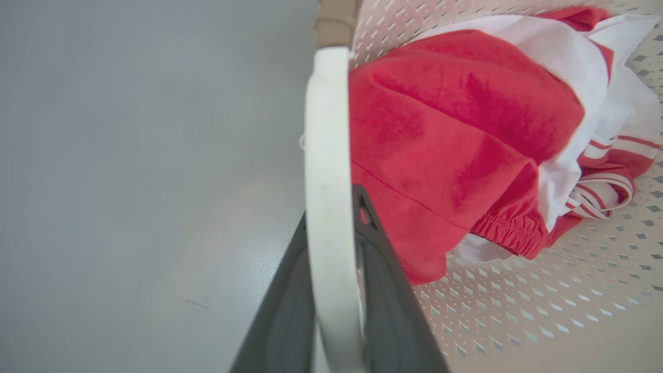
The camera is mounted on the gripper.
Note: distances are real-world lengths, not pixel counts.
The Euclidean distance from the spot at pixel (483, 112) to the spot at pixel (607, 64) measures 78 millimeters.
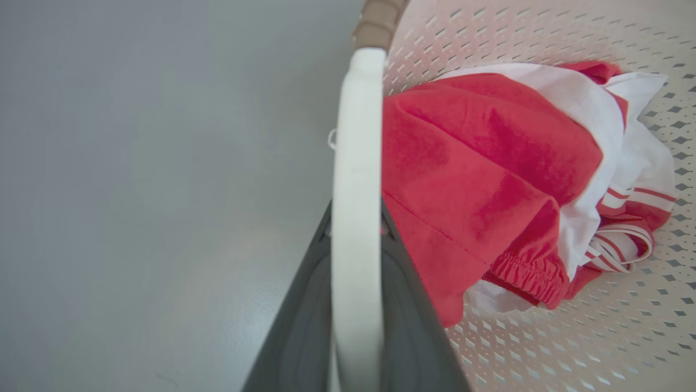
The Euclidean distance from the spot at pixel (615, 103) to the spot at pixel (579, 90) measures 28 millimeters.
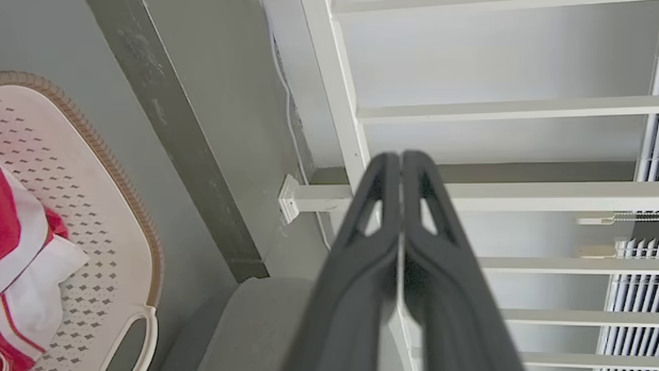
The Euclidean distance from the spot at pixel (507, 162) to the spot at pixel (456, 118) measures 402 millimeters.
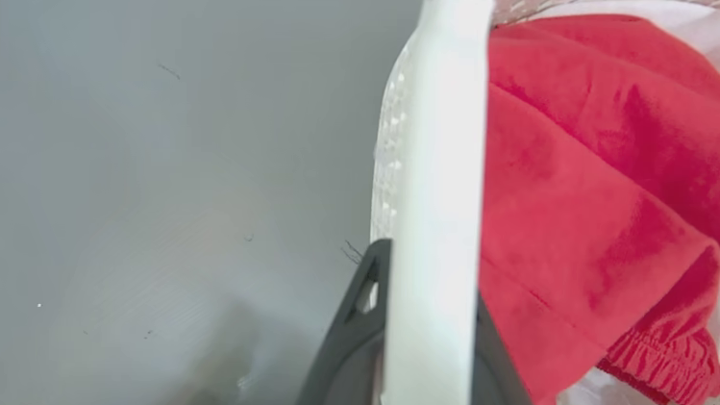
The Euclidean distance from the spot at pixel (695, 88) to the spot at pixel (37, 141) measures 267 millimeters.
